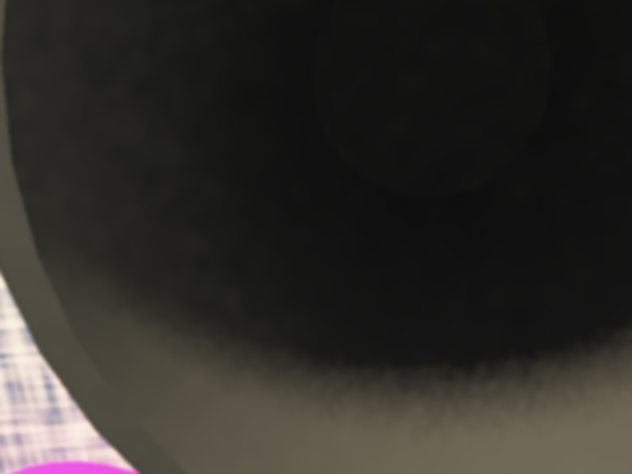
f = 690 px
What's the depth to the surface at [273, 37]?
Approx. 11.1 cm.

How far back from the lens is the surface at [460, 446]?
Approx. 7.3 cm.

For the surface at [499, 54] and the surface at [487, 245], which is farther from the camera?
The surface at [499, 54].

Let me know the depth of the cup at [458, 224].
Approx. 13.5 cm.

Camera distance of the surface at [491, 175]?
Approx. 15.0 cm.

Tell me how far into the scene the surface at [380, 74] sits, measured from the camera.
Approx. 14.7 cm.

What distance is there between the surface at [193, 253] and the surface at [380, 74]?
Approx. 8.6 cm.

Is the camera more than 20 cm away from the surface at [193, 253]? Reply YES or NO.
NO.

